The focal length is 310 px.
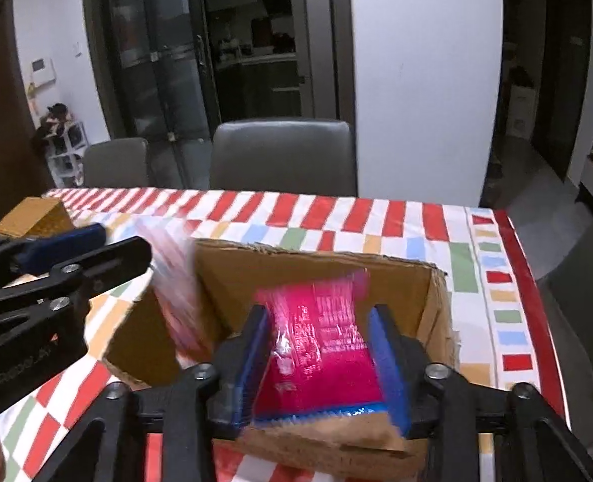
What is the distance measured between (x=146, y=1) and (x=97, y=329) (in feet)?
5.597

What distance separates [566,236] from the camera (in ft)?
4.520

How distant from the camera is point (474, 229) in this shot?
471 mm

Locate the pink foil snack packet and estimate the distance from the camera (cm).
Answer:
[319, 346], 10.6 cm

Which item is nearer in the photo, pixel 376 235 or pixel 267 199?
pixel 376 235

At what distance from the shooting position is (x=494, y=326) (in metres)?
0.320

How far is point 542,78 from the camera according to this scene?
6.673 ft

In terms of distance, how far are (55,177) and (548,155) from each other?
4.249m

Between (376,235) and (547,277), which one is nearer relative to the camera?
(376,235)

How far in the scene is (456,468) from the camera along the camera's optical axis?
0.137 feet

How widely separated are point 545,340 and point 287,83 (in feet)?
11.072

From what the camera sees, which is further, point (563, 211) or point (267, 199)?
point (563, 211)

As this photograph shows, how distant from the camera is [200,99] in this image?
1.494m

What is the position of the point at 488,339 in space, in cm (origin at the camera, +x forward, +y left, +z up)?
(30.8, -22.8, -12.2)

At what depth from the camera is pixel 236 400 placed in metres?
0.069

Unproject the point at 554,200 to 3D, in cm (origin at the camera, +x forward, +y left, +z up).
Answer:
(167.3, -188.1, 28.0)

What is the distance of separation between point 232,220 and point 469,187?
3.729ft

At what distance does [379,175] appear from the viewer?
1343 millimetres
